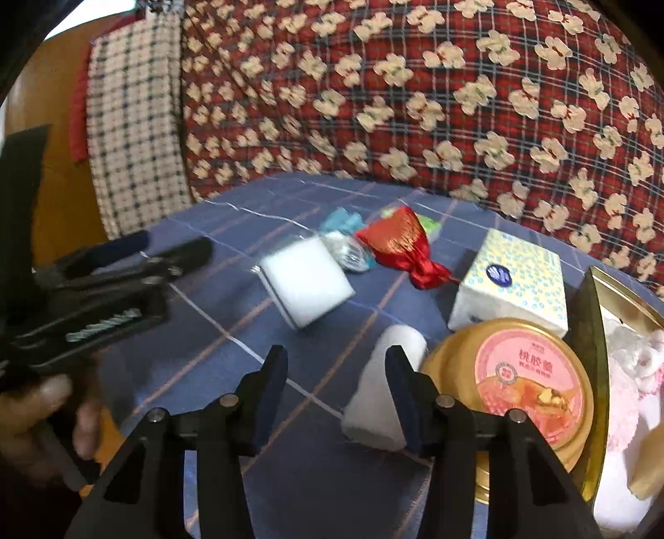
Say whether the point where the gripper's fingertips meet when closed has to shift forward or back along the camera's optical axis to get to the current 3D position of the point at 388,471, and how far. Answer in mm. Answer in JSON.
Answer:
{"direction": "back", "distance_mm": 19}

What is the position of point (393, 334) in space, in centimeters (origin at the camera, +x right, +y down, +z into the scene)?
(3.7, 3.1, 15.8)

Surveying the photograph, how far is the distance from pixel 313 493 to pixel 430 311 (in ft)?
0.56

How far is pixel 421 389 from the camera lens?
84mm

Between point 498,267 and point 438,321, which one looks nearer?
point 498,267

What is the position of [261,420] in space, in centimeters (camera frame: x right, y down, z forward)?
(-2.4, 4.3, 7.2)

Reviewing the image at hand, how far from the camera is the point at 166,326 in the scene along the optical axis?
194 millimetres

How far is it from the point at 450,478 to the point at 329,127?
594mm

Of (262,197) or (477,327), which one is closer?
(477,327)

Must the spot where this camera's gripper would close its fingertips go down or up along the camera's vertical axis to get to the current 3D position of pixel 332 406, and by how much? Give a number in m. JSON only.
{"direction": "down", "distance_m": 0.038}

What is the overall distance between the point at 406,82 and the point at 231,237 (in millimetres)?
408

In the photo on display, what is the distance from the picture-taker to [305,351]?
18.0 centimetres

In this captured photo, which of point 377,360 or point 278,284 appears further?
point 278,284

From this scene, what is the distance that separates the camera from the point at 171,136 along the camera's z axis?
673mm

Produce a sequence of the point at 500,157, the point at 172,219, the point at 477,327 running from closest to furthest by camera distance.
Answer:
the point at 477,327 < the point at 500,157 < the point at 172,219

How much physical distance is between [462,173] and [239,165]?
0.66m

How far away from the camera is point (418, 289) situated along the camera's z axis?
0.23m

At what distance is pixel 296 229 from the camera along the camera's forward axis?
0.34 m

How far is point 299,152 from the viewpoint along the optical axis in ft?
1.95

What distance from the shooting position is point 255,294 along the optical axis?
232 millimetres

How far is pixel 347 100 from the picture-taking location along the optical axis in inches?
16.71

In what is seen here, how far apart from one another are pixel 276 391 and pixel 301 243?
0.13m

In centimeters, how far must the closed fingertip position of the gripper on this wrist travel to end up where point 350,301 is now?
9.7

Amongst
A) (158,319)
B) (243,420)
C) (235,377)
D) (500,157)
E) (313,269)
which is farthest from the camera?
(500,157)

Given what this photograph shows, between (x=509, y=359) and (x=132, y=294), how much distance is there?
0.600ft

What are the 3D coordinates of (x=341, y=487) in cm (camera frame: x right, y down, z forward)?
(0.4, 10.7, 10.4)

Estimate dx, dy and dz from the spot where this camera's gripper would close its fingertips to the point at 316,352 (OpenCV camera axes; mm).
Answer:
(-14, 12, 50)
